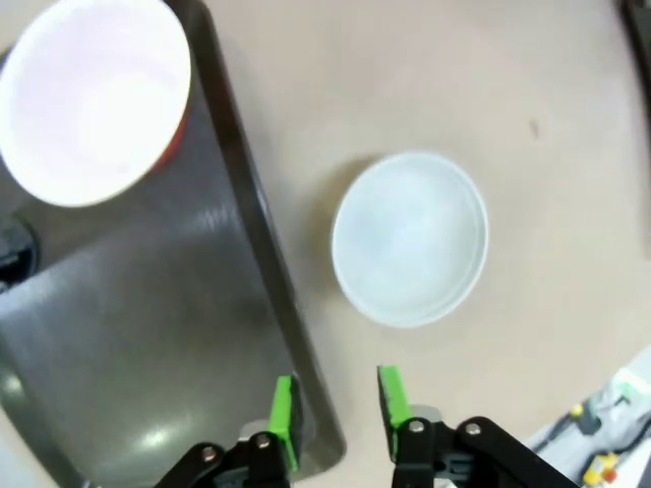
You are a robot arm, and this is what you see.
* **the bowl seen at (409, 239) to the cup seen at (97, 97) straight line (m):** 0.23
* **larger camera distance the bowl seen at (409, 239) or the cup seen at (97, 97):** bowl
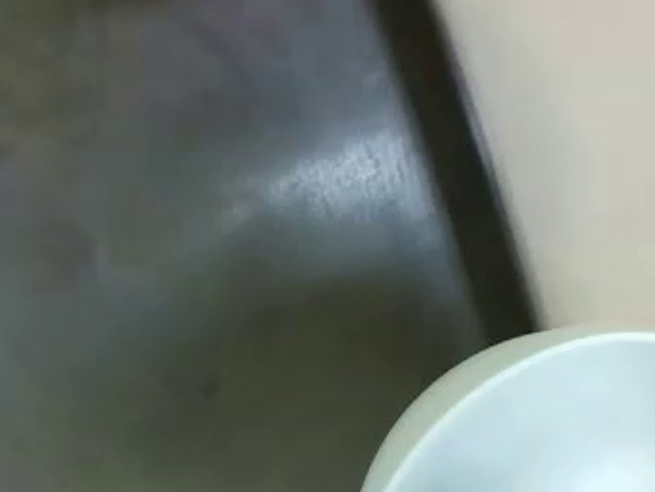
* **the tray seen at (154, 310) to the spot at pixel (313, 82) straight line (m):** 0.10
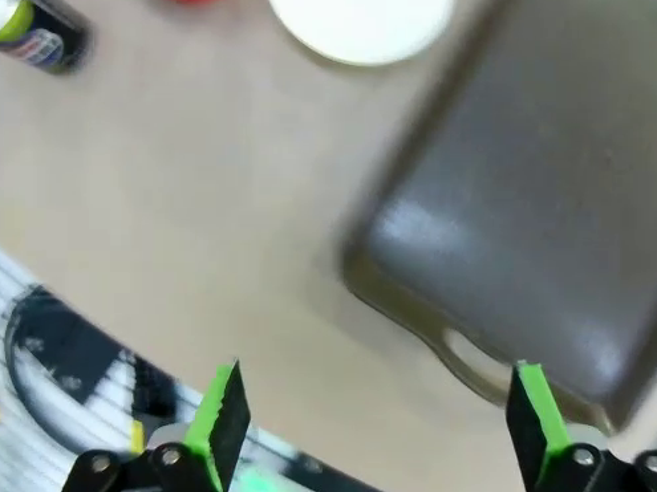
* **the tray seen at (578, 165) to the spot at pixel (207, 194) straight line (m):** 0.28
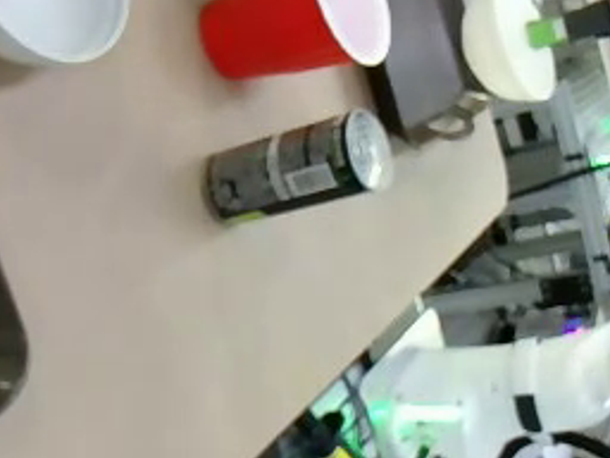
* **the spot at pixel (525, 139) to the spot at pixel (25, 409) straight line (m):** 2.25
